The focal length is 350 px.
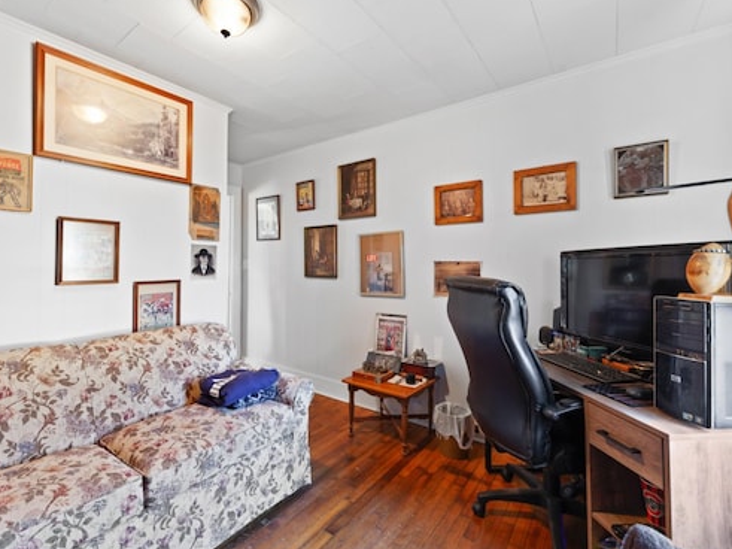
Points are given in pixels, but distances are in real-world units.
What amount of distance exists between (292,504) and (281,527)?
173mm

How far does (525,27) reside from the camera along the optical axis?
1862 millimetres

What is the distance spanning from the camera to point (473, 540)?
1756mm

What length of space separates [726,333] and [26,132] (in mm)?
3043

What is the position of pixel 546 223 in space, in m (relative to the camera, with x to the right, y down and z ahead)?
(1.18, -0.35, 2.44)

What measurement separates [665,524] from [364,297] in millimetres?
2324

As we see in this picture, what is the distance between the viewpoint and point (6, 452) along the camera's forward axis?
137 cm

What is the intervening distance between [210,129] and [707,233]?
124 inches

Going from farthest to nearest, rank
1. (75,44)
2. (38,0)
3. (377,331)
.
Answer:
1. (377,331)
2. (75,44)
3. (38,0)

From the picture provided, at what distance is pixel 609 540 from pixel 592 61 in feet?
8.20

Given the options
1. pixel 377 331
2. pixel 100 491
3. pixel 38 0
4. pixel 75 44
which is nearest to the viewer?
pixel 100 491

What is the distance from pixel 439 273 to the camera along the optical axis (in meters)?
2.86

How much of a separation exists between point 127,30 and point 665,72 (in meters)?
2.96

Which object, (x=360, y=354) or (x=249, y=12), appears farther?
(x=360, y=354)

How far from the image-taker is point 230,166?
13.1 ft

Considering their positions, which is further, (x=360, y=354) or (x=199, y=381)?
(x=360, y=354)

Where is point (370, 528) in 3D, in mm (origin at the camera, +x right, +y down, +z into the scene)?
(9, 1250, 1800)

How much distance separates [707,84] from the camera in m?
1.97

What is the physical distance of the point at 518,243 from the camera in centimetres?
253

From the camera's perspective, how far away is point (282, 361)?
3829mm

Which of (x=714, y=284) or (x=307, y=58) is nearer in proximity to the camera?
(x=714, y=284)

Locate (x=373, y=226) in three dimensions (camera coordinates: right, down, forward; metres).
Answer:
(0.05, -0.44, 3.17)

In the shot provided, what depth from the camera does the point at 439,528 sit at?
1.82 metres
